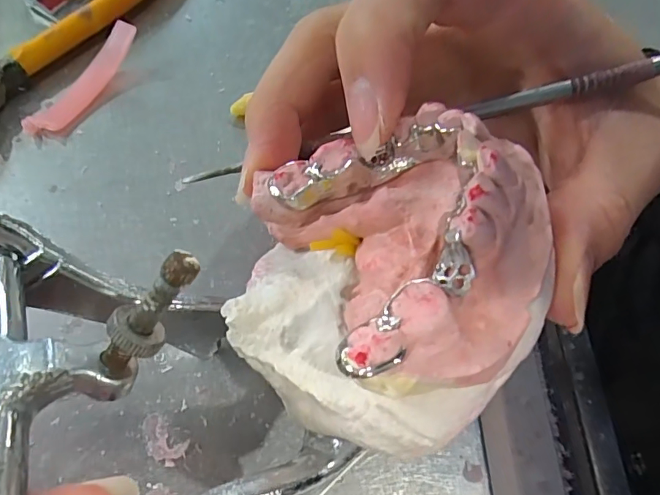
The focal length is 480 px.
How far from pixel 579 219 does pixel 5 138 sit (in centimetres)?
18.1

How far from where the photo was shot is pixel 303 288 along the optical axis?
0.344 ft

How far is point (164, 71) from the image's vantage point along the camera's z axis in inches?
7.15

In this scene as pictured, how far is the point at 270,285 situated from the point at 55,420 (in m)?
0.077

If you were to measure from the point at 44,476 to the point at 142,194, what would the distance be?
0.288ft

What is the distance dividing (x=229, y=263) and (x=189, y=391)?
0.041m

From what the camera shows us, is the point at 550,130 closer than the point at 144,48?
Yes

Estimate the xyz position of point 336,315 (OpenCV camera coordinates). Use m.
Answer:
(0.001, 0.014, 0.102)

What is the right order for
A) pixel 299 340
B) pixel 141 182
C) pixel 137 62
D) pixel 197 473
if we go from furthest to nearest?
1. pixel 137 62
2. pixel 141 182
3. pixel 197 473
4. pixel 299 340

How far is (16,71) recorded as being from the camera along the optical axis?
0.169 m

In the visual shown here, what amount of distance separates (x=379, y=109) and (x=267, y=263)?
0.042m

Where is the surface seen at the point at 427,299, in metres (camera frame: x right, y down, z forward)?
(0.016, 0.009, 0.080)

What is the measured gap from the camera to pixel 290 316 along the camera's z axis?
0.334 ft

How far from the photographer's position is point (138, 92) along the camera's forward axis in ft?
0.584

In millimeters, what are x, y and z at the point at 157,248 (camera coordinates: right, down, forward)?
(-56, 0, 151)

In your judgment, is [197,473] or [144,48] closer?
[197,473]

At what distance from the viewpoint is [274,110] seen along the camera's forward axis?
0.386 ft

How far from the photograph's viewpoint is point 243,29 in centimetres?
19.6

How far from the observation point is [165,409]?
0.132 metres

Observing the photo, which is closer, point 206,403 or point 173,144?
point 206,403

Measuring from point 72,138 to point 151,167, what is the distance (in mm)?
31

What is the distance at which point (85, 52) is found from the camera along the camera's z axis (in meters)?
0.180

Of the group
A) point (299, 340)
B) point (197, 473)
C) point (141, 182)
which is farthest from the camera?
point (141, 182)
